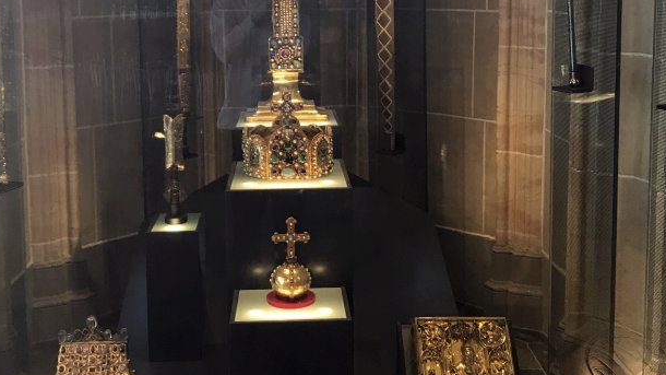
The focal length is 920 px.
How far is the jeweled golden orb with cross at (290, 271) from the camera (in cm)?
302.7
